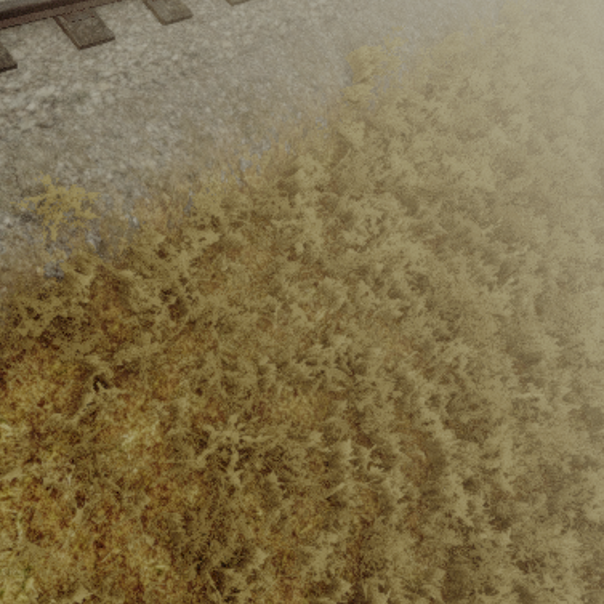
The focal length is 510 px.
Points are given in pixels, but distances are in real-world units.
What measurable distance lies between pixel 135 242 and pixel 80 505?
227 centimetres

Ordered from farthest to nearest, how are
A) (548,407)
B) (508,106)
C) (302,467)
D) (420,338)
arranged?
(508,106)
(548,407)
(420,338)
(302,467)

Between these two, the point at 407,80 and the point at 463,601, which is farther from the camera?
the point at 407,80

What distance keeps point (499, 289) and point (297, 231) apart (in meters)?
3.14

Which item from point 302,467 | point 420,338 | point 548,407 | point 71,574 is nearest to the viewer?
point 71,574

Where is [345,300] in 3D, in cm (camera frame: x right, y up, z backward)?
(44, 5, -580)

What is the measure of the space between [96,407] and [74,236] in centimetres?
146

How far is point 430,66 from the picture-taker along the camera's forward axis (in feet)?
26.1

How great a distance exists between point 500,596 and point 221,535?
2.50 meters

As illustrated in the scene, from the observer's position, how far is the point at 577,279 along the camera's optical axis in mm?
8092

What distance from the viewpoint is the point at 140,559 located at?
4.07 metres

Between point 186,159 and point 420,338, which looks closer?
point 186,159

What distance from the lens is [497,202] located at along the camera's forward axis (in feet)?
25.1

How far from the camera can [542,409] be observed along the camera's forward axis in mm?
6498

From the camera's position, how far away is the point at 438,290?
6288 mm

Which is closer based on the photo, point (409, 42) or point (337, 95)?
point (337, 95)

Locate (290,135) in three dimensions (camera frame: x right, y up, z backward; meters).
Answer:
(-0.16, 2.02, -6.02)

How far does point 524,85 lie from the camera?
905 centimetres

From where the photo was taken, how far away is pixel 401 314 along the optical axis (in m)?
6.01

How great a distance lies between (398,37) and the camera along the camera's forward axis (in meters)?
7.55

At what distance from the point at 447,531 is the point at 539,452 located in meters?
1.36

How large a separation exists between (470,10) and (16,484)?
9948 millimetres

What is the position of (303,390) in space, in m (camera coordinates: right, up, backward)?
(-0.02, -0.86, -5.33)
